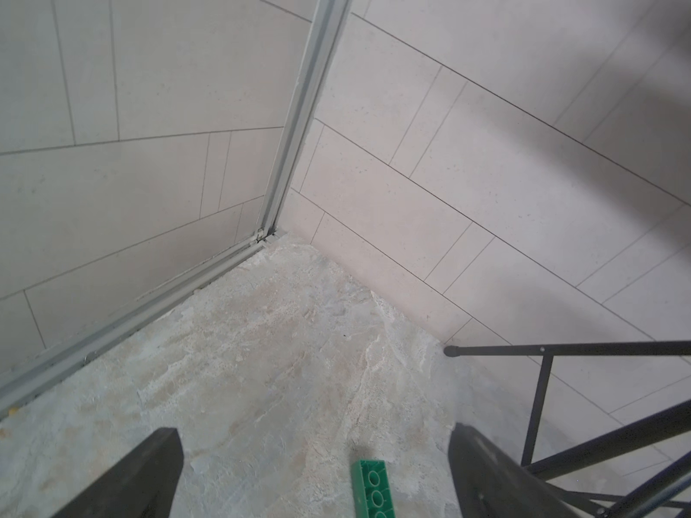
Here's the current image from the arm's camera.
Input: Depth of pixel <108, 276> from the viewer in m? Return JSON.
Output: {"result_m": 0.286}
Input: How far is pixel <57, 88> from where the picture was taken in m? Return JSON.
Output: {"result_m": 0.177}
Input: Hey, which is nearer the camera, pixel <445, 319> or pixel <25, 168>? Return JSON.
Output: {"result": "pixel <25, 168>"}
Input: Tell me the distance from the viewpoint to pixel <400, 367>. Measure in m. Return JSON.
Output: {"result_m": 0.422}
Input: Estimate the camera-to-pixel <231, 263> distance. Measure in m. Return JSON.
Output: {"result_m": 0.443}
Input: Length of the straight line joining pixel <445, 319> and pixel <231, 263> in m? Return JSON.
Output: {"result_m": 0.363}
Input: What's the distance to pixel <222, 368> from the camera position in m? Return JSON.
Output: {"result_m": 0.305}
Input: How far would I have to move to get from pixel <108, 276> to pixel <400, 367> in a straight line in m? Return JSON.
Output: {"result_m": 0.381}
